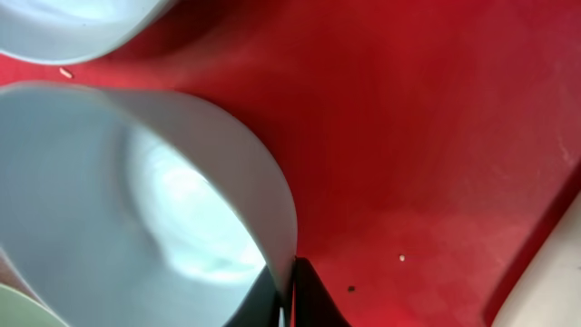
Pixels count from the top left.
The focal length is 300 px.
greater camera distance (point (294, 200), point (447, 63)) ... point (294, 200)
d(point (435, 242), point (294, 200)) ... 54 millimeters
point (297, 290) compared to point (72, 133), nearer ... point (297, 290)
line length point (445, 281) to point (297, 290) ... 70 millimeters
estimated depth of point (58, 210) ... 120 millimeters
